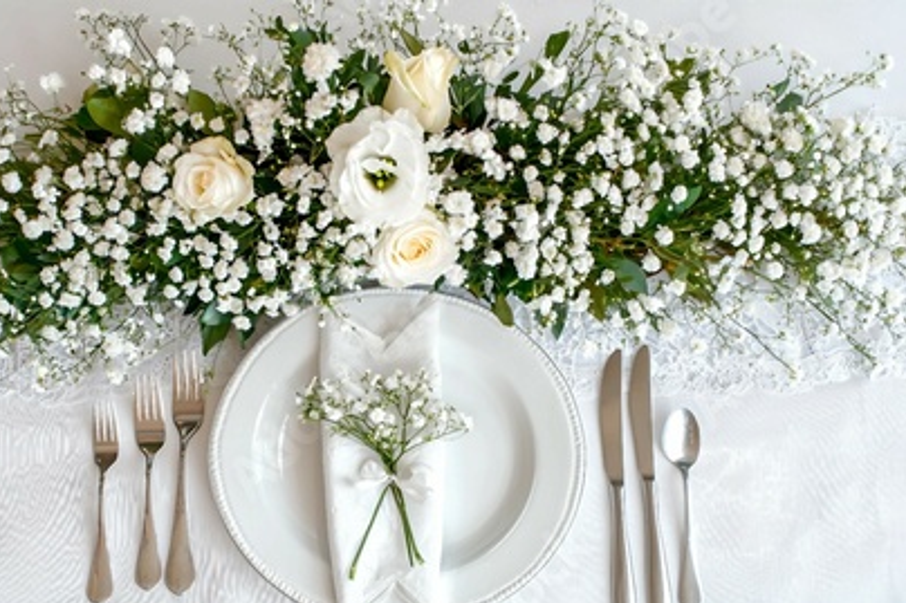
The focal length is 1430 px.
**Give me the depth of the silver fork at <187, 431>.
[1] 55.5 centimetres
[2] 113.6 centimetres
[3] 79.4 centimetres**
[2] 113.6 centimetres

**Measure the straight-line distance from the white rose at <380, 169> to the silver spoon at <685, 458>.
[1] 66.2 centimetres
[2] 36.1 centimetres
[3] 121.1 centimetres
[4] 19.7 centimetres**
[2] 36.1 centimetres

**How far is the silver fork at <187, 431> located from the floral arrangement at <384, 431>?
[1] 11.2 centimetres
[2] 5.0 centimetres
[3] 16.6 centimetres
[4] 7.5 centimetres**
[3] 16.6 centimetres

**what depth is the floral arrangement at <384, 431> at
[1] 108.2 centimetres
[2] 509.2 centimetres
[3] 234.7 centimetres
[4] 49.9 centimetres**
[1] 108.2 centimetres

**Say the depth of point <19, 395>.
[1] 115.3 centimetres
[2] 53.8 centimetres**
[1] 115.3 centimetres

